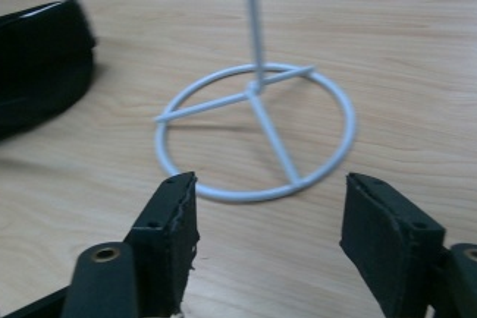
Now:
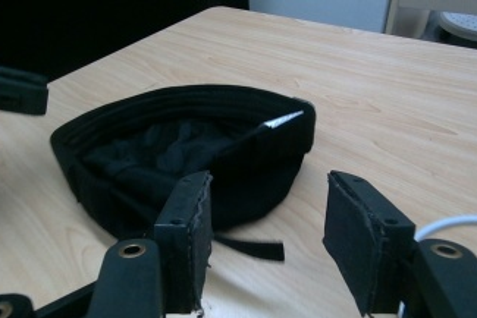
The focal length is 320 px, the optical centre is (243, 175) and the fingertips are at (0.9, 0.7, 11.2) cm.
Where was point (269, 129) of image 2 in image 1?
[21, 19]
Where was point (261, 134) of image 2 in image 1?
[13, 23]
